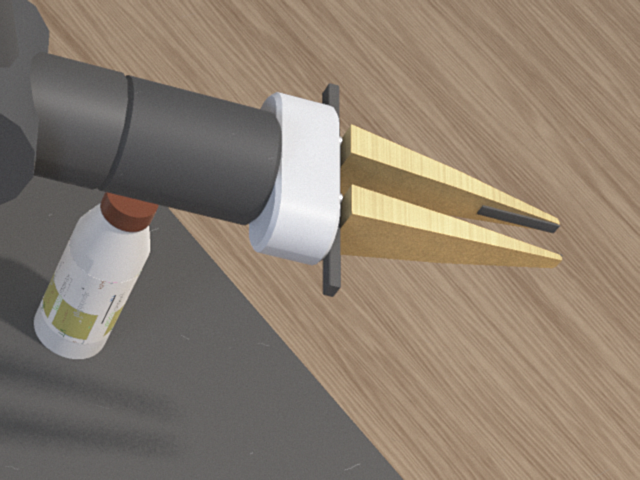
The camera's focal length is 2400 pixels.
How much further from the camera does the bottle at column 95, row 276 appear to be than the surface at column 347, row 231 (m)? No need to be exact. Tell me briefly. Estimated 0.2 metres.
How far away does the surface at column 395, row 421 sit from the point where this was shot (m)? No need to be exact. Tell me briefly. Looks like 2.4 metres.
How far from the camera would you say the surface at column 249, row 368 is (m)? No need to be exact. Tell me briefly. Close to 1.4 metres.
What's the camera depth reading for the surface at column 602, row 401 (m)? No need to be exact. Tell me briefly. It's roughly 2.5 metres from the lens.
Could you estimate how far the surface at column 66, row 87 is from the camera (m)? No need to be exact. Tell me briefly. Looks like 1.1 metres.
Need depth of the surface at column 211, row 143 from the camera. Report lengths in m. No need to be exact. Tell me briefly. Approximately 1.1 metres.
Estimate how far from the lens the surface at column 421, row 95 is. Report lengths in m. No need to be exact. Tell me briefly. Roughly 2.7 metres from the viewpoint.
